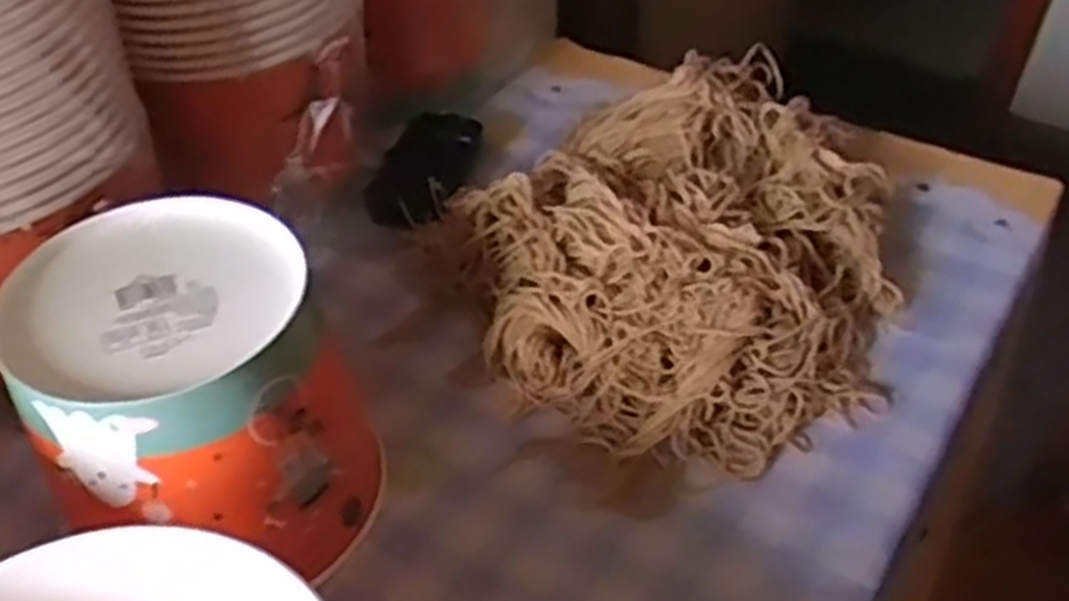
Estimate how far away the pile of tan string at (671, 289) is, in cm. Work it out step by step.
Edge pixels: (514, 392), (882, 170)
Actual size ≈ 24.5 cm
Size in pixels = √((882 - 514)² + (392 - 170)²) = 430 px
Focal length ≈ 1010 px
Depth = focal length × actual size / size in pixels = 1010 × 24.5 / 430 = 57.5 cm
